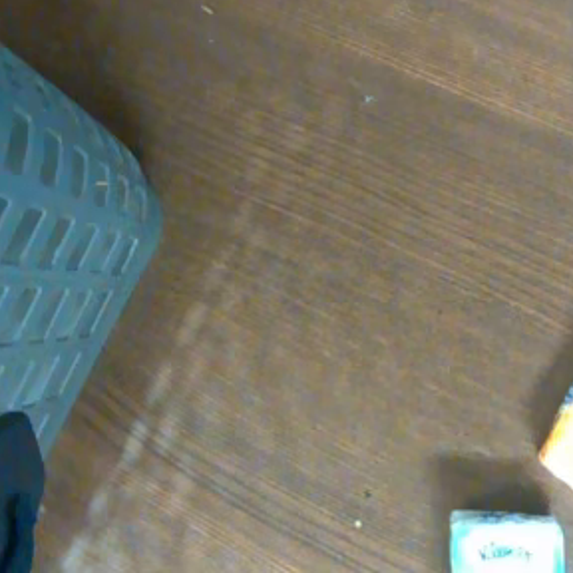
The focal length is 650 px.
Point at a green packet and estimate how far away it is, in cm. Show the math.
Location: (502, 542)
Opposite edges: (450, 542), (562, 542)
Size in pixels = 562 − 450 = 112 px
Physical size ≈ 5.5 cm
Distance from the camera = focal length × physical size ÷ size in pixels = 650 × 5.5 ÷ 112 = 31.9 cm
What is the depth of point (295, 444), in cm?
36.5
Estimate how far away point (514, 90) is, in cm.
38.2
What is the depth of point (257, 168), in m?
0.400
